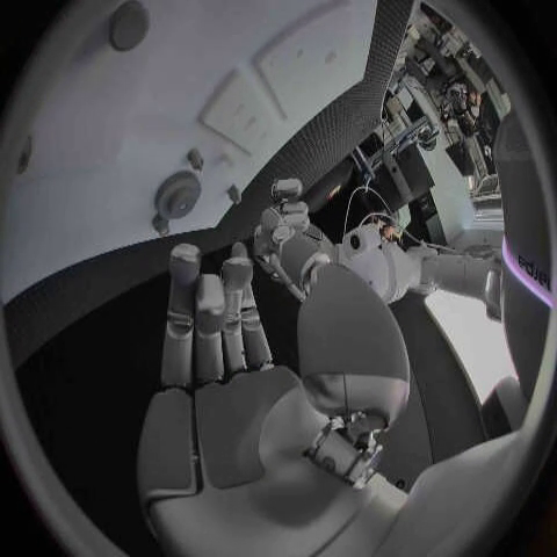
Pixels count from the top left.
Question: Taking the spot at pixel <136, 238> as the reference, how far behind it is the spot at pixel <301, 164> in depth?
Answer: 20.5 cm

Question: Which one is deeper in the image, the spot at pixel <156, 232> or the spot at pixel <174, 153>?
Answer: the spot at pixel <156, 232>

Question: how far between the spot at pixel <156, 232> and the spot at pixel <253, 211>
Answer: 30.1 cm

